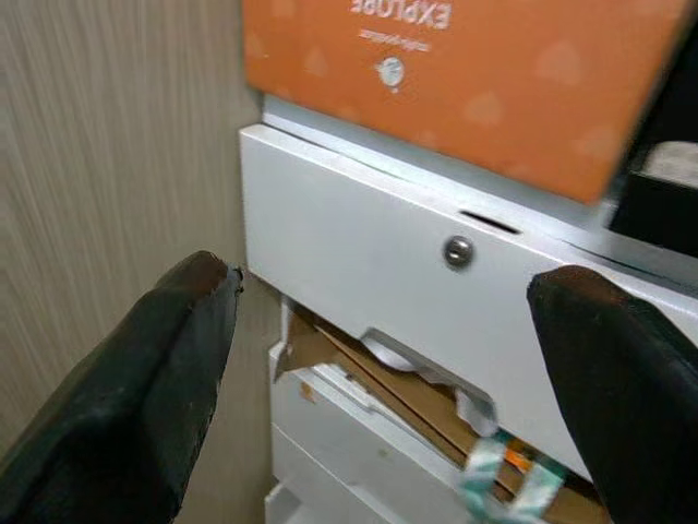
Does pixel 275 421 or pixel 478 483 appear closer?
pixel 478 483

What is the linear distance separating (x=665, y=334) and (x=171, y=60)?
30.4cm

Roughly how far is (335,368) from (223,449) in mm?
188

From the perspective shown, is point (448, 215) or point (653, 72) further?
point (448, 215)

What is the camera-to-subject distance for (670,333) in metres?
0.07

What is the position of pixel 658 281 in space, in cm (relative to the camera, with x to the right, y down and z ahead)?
(14.8, 1.1, 21.3)

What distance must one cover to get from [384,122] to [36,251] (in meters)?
0.23

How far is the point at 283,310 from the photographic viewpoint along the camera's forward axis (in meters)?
0.48

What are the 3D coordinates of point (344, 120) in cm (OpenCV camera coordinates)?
(-0.5, -9.1, 29.3)

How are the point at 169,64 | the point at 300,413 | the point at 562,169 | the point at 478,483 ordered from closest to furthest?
the point at 562,169
the point at 169,64
the point at 478,483
the point at 300,413

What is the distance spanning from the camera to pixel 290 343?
0.46m

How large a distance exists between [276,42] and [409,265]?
17.4cm

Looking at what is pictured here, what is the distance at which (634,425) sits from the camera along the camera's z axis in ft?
0.22

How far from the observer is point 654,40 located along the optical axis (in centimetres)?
17.6

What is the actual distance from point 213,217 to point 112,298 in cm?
9.7

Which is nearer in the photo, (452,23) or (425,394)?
(452,23)

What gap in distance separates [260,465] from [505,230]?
52.2cm

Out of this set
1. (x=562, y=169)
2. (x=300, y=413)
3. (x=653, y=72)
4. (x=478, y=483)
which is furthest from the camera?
(x=300, y=413)

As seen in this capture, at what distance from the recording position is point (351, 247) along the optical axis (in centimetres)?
31.3

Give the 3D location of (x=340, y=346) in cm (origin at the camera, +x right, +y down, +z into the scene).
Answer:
(-1.1, 8.4, 41.8)

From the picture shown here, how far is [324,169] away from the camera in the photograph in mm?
297

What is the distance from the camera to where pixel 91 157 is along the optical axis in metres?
0.27

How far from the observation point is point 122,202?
29.6 cm
